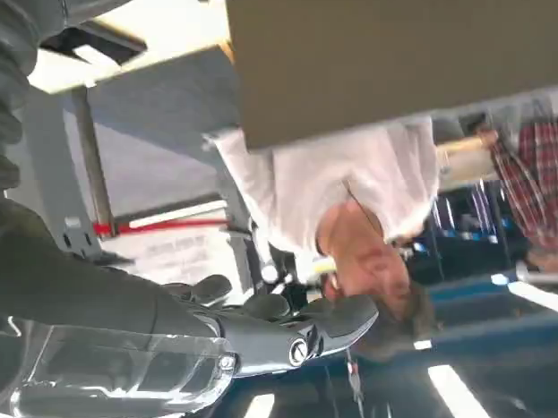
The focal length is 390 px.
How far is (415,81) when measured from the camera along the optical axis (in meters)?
0.254

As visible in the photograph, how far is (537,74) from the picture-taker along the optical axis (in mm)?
241

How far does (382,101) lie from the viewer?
25.2 cm

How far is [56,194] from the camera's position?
1326 millimetres

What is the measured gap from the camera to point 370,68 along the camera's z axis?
0.265 m

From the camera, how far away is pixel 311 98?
0.264 meters

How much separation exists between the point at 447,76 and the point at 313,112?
90mm

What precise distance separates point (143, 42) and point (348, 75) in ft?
1.227

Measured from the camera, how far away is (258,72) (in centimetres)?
28.3

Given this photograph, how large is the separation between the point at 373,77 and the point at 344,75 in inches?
0.77

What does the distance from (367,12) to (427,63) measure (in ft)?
0.216

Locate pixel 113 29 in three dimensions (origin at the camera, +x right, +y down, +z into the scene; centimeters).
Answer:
(-20.8, -22.5, 48.4)

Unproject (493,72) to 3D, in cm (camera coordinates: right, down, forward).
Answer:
(13.8, -8.8, 24.8)

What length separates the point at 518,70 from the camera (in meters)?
0.245

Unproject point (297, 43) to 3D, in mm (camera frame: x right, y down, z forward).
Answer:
(14, -123, 288)

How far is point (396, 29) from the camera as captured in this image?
27.6cm
